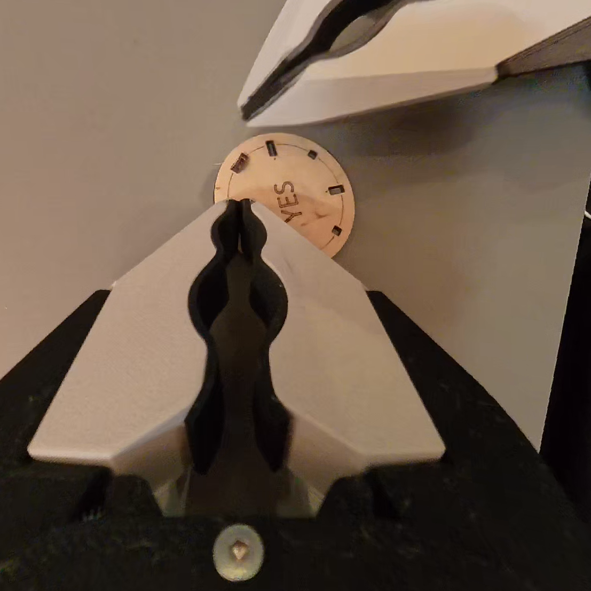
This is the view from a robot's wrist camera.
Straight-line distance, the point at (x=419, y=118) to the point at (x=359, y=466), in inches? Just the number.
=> 6.2
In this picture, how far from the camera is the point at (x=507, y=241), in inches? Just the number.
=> 7.4
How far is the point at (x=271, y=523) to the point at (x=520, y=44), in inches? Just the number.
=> 4.1
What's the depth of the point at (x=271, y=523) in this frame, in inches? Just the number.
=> 2.2
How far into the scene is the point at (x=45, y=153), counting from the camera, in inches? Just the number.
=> 5.1
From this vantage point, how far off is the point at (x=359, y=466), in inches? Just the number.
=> 2.7
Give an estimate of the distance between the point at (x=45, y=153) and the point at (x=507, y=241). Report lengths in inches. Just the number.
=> 7.1
